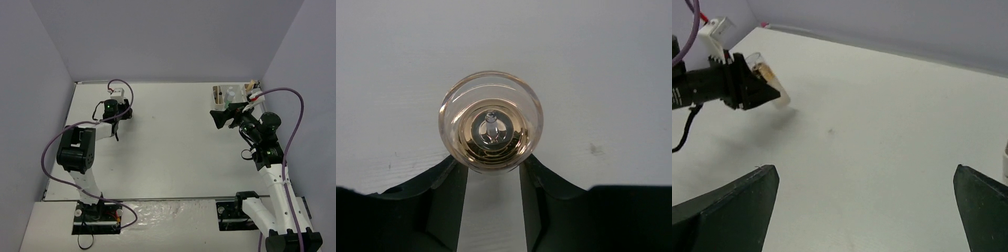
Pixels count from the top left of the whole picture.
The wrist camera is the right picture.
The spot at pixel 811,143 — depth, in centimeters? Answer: 59.4 cm
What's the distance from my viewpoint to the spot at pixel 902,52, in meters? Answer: 0.730 m
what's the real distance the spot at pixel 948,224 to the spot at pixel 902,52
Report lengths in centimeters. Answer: 44.9 cm
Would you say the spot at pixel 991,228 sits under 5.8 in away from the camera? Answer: yes
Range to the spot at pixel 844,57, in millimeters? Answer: 749 mm
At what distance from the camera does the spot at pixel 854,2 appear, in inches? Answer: 27.7 in
